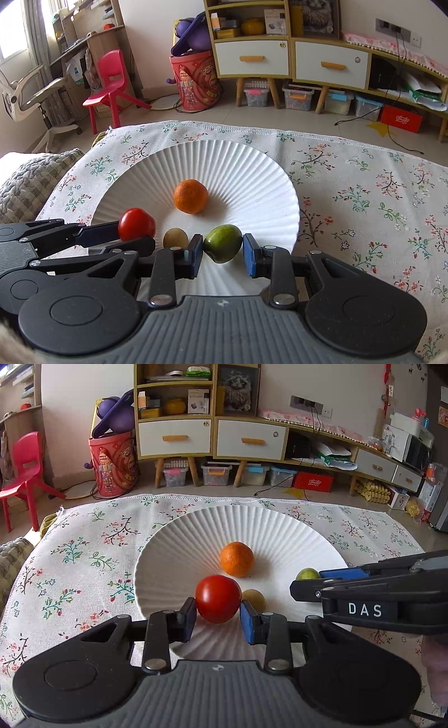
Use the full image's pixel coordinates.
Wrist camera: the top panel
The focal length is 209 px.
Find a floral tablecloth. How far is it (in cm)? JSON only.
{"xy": [364, 196], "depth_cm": 21.4}
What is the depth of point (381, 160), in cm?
25.1
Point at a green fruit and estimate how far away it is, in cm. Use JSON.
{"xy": [222, 246], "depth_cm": 13.4}
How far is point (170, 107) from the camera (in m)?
1.235
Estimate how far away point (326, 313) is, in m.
0.046
